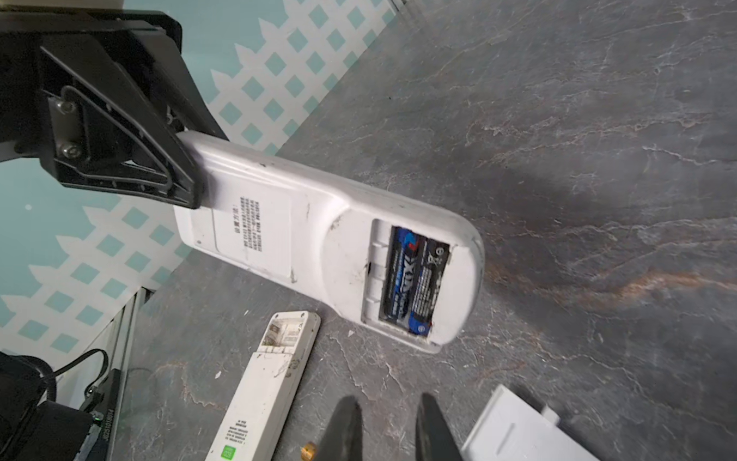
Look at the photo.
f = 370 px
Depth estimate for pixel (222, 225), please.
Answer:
16.9 centimetres
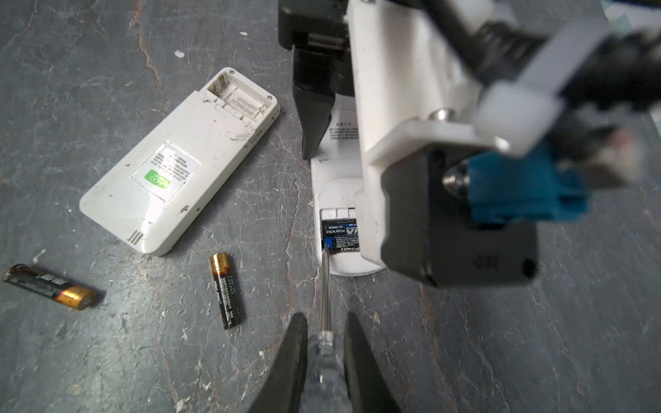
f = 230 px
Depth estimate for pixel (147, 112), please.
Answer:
17.8 centimetres
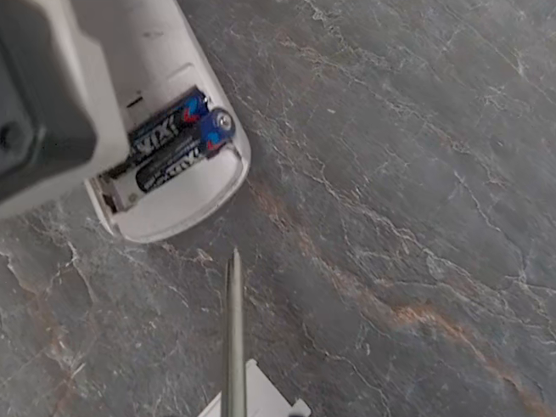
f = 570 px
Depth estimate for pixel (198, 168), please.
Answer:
18.9 centimetres
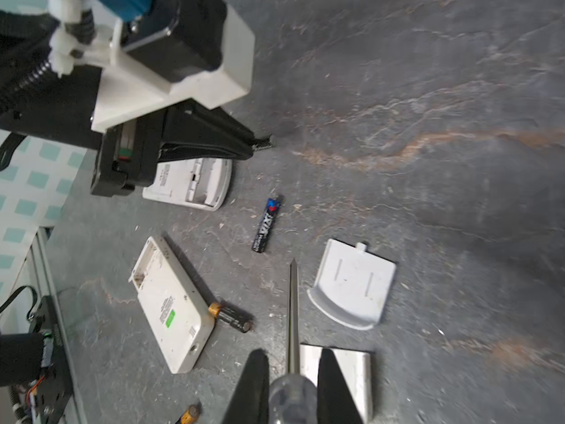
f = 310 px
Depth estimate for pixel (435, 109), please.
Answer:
18.6 centimetres
